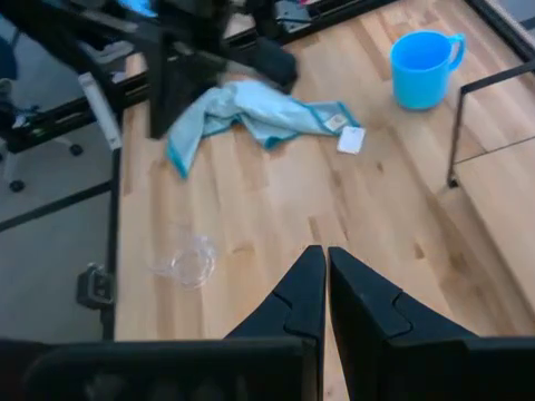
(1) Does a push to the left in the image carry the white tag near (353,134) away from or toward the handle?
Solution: away from
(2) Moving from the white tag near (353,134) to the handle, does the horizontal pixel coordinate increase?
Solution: yes
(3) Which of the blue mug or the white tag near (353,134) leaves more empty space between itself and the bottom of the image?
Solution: the blue mug
